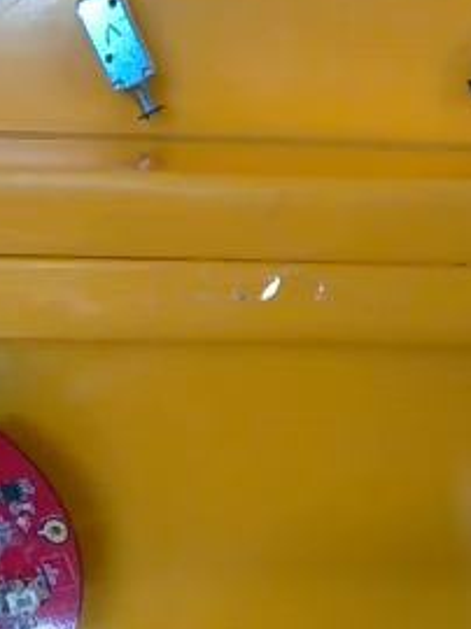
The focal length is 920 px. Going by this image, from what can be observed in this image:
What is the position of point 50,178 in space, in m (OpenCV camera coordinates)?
(-0.032, -0.023, 0.166)

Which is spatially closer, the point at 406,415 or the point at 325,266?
the point at 325,266

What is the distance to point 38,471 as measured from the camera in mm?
227

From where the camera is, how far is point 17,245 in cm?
16.8

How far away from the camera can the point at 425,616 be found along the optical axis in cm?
25.2

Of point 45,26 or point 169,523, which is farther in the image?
point 169,523

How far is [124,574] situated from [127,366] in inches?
2.34

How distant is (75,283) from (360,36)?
0.325 feet

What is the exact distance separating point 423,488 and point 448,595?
0.034m

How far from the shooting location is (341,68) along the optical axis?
0.224 meters

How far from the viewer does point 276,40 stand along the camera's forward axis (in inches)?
8.78

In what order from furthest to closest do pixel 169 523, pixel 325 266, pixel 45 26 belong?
1. pixel 169 523
2. pixel 45 26
3. pixel 325 266

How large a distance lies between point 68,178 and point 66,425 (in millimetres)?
93

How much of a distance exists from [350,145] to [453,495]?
97 millimetres

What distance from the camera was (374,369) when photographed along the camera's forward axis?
238 mm

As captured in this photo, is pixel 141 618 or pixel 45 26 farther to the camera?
pixel 141 618

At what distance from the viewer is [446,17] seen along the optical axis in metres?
0.222

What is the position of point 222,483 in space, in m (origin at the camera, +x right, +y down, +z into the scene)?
(-0.003, 0.046, 0.244)

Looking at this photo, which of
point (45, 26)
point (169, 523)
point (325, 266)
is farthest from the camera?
point (169, 523)

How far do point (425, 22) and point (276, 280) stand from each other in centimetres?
9.0

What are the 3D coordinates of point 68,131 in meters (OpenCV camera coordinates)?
(-0.040, -0.043, 0.227)

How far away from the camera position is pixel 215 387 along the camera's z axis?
23.9 centimetres

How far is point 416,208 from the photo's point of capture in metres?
0.167
